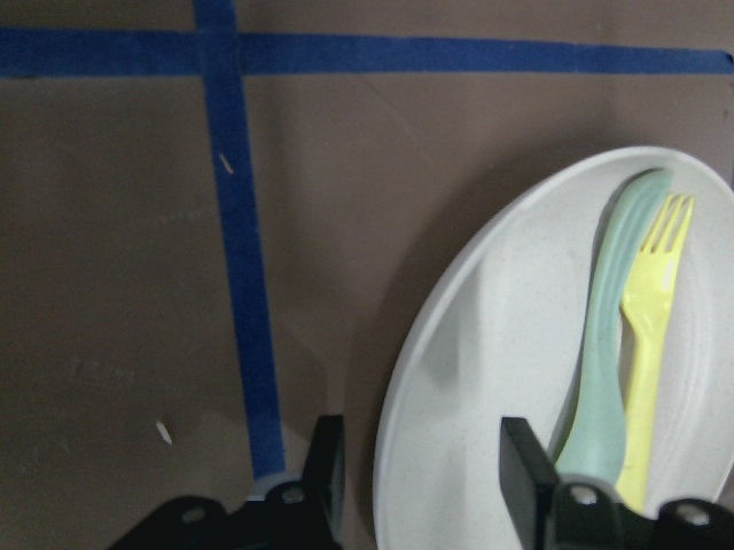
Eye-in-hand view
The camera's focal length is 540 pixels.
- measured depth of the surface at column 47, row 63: 11.9 centimetres
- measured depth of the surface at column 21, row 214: 12.3 centimetres
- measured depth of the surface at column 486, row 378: 20.3 centimetres
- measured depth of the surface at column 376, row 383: 18.3 centimetres
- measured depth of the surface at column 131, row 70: 12.8 centimetres
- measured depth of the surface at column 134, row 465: 14.9 centimetres
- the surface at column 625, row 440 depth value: 22.8 centimetres
